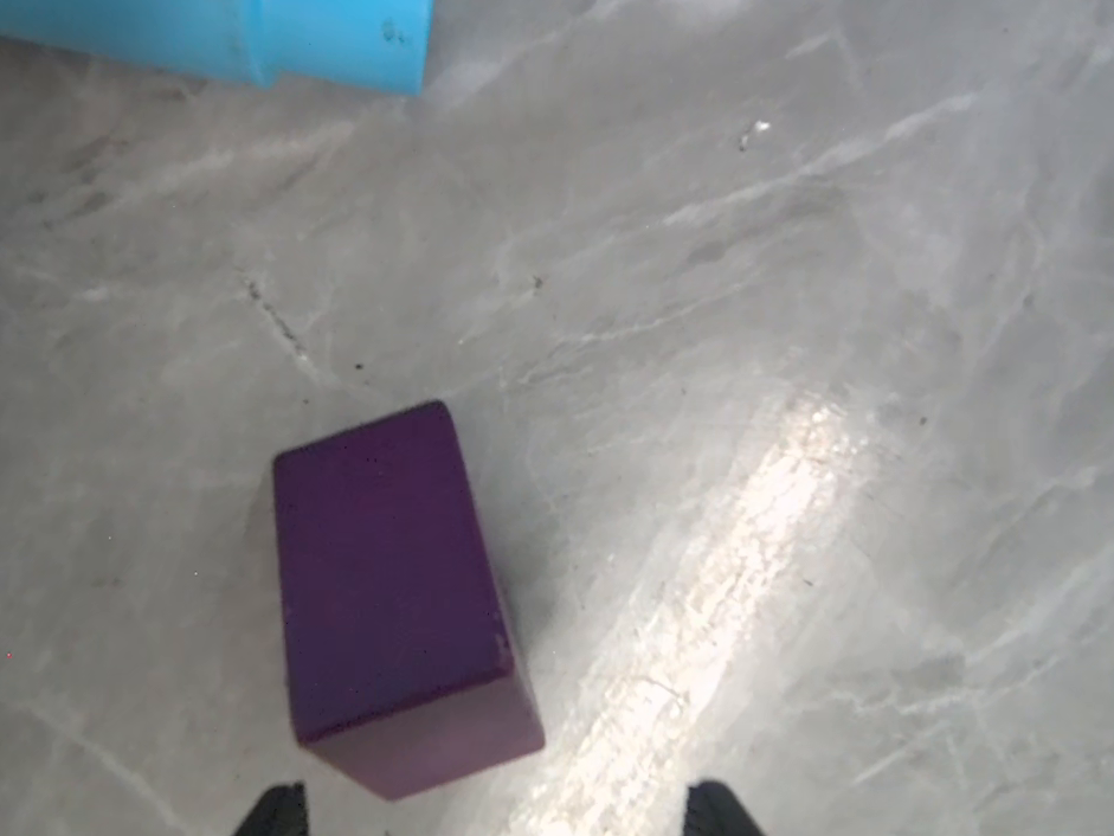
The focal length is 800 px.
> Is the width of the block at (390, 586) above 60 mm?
nope
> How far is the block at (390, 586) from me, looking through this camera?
109 mm
